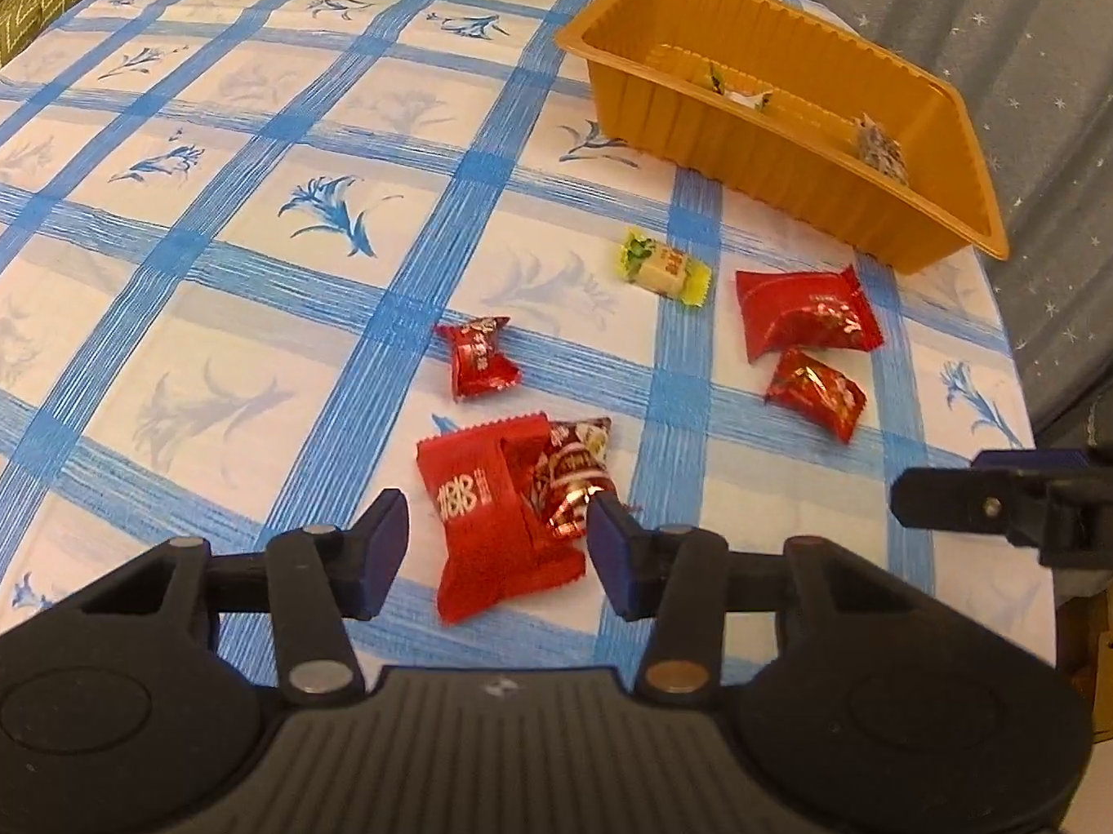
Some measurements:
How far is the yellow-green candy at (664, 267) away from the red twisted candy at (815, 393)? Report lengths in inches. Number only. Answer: 3.5
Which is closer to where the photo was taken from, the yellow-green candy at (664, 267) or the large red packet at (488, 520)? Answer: large red packet
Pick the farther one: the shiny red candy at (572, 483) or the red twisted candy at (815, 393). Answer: red twisted candy
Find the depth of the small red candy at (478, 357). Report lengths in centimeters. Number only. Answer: 22.4
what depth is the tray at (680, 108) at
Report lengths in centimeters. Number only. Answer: 29.5
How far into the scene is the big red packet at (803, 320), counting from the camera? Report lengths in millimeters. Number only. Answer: 245
